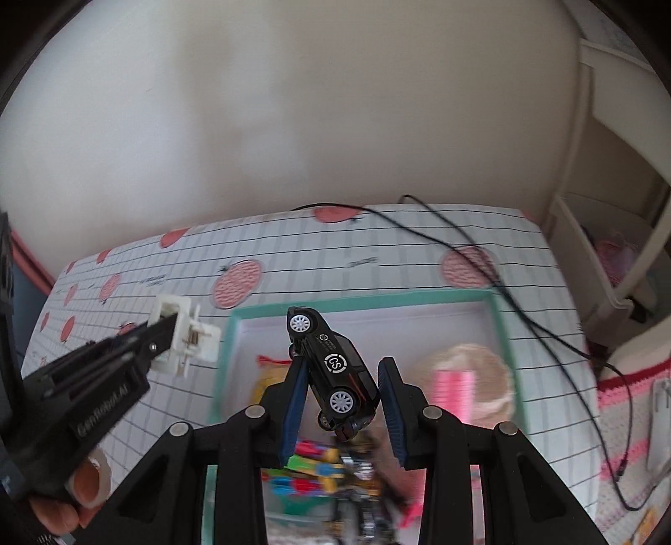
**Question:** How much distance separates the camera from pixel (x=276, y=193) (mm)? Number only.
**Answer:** 397

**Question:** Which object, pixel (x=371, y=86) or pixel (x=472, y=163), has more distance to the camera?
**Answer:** pixel (x=472, y=163)

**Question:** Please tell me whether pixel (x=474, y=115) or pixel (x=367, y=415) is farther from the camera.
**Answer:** pixel (x=474, y=115)

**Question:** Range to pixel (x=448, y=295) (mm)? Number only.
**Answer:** 200

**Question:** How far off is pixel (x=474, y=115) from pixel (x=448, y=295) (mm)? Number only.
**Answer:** 264

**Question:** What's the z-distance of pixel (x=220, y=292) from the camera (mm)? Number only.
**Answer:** 278

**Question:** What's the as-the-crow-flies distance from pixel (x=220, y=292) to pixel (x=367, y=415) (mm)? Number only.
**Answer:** 239

